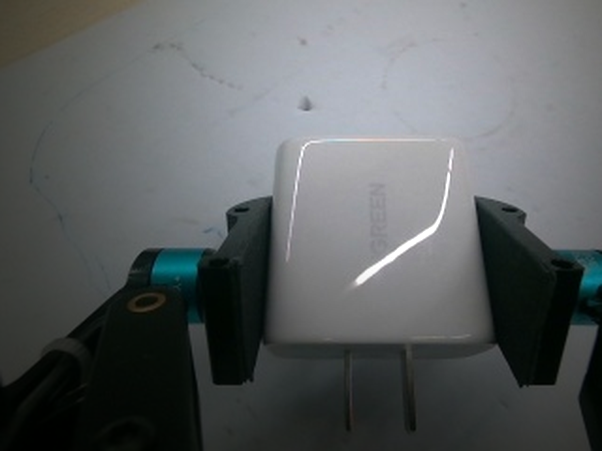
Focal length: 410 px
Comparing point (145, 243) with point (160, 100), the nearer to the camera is point (145, 243).
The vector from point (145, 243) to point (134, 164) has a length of 32 mm.
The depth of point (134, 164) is 150 mm.
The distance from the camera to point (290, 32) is 171 mm.
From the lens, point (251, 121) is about 153 mm away.
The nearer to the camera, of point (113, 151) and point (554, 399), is point (554, 399).
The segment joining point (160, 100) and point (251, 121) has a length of 37 mm.
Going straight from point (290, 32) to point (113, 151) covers 85 mm.
